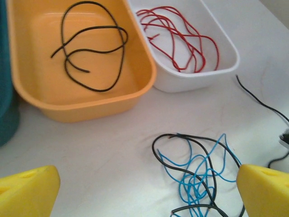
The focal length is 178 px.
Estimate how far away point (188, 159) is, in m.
0.256
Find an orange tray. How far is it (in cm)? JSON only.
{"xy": [81, 96], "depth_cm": 25.8}
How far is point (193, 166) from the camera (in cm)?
25.2
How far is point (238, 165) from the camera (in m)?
0.265
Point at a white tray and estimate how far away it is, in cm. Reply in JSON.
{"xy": [189, 81], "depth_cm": 26.4}
